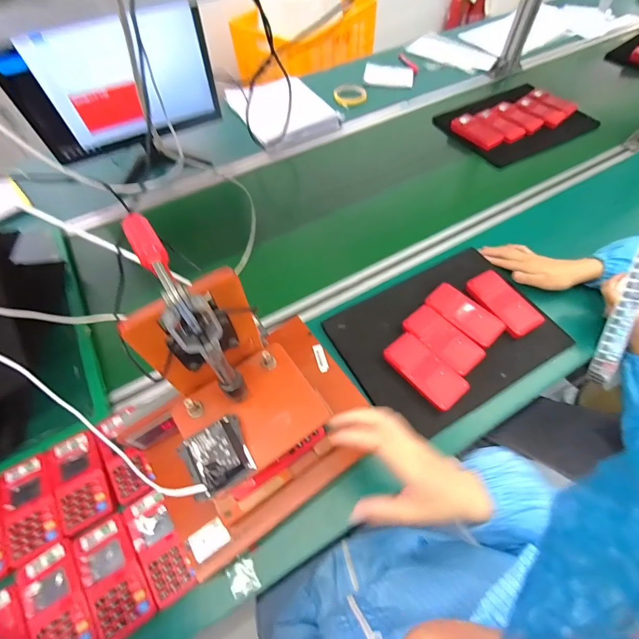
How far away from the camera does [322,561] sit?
0.513m

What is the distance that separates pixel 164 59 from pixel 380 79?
62.6 cm

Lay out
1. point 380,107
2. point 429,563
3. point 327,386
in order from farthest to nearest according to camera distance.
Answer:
point 380,107 → point 327,386 → point 429,563

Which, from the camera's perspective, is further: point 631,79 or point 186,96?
point 631,79

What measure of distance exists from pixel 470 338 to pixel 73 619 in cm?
62.0

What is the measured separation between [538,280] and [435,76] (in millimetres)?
820

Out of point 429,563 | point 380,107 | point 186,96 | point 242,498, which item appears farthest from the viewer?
point 380,107

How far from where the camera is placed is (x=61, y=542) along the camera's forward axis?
16.66 inches

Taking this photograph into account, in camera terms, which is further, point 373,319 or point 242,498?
point 373,319

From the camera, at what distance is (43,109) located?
2.106 feet

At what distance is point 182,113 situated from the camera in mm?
715

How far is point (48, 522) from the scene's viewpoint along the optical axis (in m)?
0.437

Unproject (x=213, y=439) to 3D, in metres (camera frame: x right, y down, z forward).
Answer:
(-0.099, 0.112, 0.323)

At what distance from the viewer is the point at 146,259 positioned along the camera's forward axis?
0.236m

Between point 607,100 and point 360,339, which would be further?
point 607,100

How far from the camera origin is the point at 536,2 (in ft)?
2.899

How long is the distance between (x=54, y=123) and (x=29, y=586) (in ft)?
2.487

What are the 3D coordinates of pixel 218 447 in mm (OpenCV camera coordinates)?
(-94, 119, 321)

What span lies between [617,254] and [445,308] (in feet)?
0.982

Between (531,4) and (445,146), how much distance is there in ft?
1.334

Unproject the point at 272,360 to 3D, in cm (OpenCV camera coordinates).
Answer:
(-5.3, 4.5, 38.4)

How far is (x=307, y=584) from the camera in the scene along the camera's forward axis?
1.662 ft

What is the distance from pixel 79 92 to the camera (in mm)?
651
